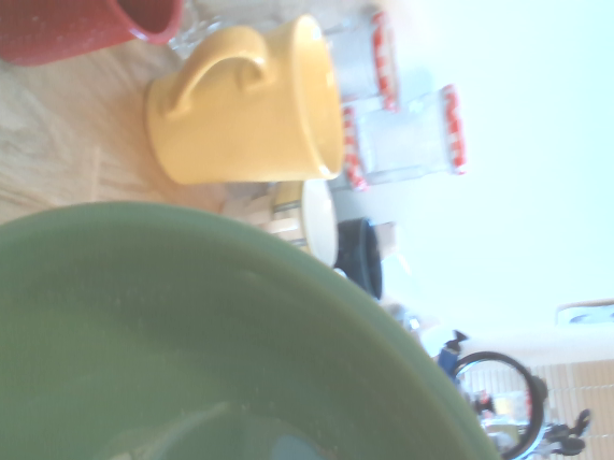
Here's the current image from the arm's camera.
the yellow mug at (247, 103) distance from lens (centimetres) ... 38.9
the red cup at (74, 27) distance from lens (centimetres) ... 28.4
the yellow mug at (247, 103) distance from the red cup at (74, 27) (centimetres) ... 12.4
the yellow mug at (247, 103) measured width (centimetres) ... 13.2
